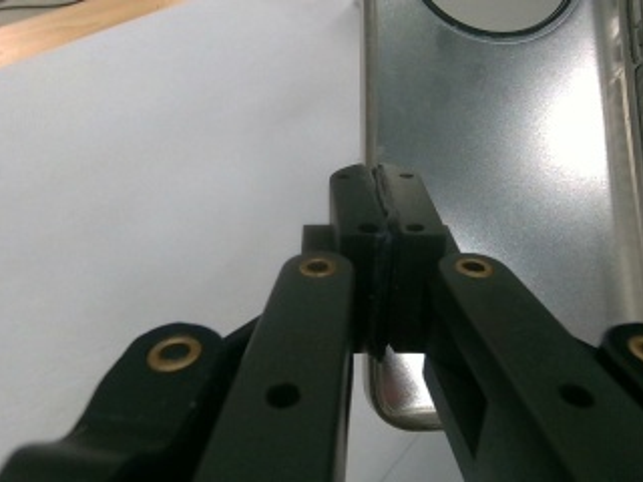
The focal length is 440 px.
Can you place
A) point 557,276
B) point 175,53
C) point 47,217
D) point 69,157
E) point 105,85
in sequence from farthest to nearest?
point 175,53
point 105,85
point 69,157
point 47,217
point 557,276

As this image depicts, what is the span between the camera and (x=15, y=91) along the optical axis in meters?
0.327

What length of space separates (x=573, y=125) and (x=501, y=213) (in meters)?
0.049

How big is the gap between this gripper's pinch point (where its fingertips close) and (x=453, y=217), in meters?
0.056

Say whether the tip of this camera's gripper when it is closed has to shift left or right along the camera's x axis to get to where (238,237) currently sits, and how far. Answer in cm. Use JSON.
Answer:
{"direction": "left", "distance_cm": 5.8}

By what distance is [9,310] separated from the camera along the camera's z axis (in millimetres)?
226

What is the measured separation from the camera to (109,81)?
0.338 metres

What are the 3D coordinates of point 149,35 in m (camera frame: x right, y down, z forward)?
(-0.146, -0.176, 0.378)

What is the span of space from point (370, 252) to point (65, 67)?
1.182ft

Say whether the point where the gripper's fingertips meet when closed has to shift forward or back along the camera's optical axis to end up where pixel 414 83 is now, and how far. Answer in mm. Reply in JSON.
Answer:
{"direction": "forward", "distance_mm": 56}

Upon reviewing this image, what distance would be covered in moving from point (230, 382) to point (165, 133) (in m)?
0.275

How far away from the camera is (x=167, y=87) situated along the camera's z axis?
1.106 ft

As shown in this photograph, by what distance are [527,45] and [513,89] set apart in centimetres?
2.2

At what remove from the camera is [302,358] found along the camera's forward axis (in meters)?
0.059

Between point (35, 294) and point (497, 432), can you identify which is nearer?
point (497, 432)

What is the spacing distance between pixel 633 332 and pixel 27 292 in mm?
262

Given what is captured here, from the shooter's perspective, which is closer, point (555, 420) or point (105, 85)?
point (555, 420)

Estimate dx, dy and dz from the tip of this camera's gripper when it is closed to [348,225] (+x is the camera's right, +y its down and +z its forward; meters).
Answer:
(-0.004, 0.001, -0.017)

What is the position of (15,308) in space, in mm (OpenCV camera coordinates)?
(-155, 34, 227)

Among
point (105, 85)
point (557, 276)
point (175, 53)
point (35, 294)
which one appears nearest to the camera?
point (557, 276)

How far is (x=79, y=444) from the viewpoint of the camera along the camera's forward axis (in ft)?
0.154

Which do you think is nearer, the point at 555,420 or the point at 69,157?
the point at 555,420

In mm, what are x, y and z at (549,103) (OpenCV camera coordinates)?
(88, -53, 164)

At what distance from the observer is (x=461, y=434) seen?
72 mm

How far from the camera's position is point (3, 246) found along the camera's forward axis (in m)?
0.248

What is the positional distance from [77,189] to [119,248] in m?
0.057

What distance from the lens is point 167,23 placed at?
38.9 centimetres
